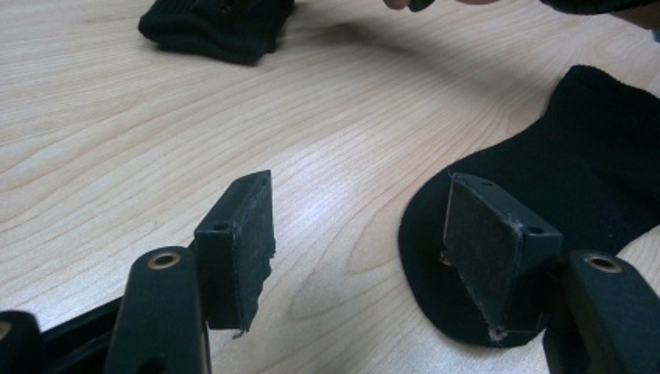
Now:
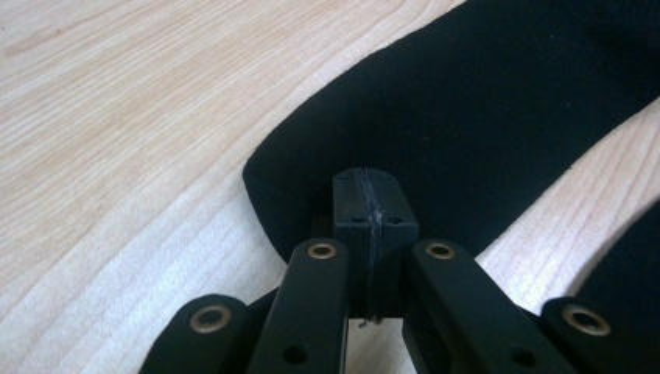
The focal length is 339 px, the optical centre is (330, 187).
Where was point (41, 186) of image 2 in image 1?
[96, 86]
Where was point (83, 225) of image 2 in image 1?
[122, 107]
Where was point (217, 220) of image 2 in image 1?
[213, 119]
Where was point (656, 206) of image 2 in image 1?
[483, 152]
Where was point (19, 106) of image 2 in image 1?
[88, 47]
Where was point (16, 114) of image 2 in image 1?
[85, 50]
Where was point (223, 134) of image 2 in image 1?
[224, 82]
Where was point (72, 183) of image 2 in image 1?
[118, 87]
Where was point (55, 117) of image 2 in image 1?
[111, 56]
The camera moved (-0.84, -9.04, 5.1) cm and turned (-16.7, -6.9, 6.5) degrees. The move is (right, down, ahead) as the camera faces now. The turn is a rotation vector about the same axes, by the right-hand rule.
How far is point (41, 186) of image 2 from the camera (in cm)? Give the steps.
In image 1: (96, 86)
Lens distortion: small
Without the rotation = (96, 86) rotated by (16.7, 6.9, -6.5) degrees = (112, 6)
Shift in y = 6 − 186 = -180 px
Pixels from centre = 6 − 187 = -181 px
Depth = (focal length × move down − pixels from centre × move ahead) / shift = (339 × (-9.04) − (-181) × 5.1) / (-180) = (-3064.56 − (-923.1)) / (-180) = -2141.46 / (-180) = 11.9 cm
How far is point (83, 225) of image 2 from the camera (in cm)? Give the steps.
In image 1: (122, 107)
Lens distortion: small
Without the rotation = (122, 107) rotated by (16.7, 6.9, -6.5) degrees = (143, 26)
Shift in y = 26 − 225 = -199 px
Pixels from centre = 26 − 187 = -161 px
Depth = (focal length × move down − pixels from centre × move ahead) / shift = (339 × (-9.04) − (-161) × 5.1) / (-199) = (-3064.56 − (-821.1)) / (-199) = -2243.46 / (-199) = 11.3 cm
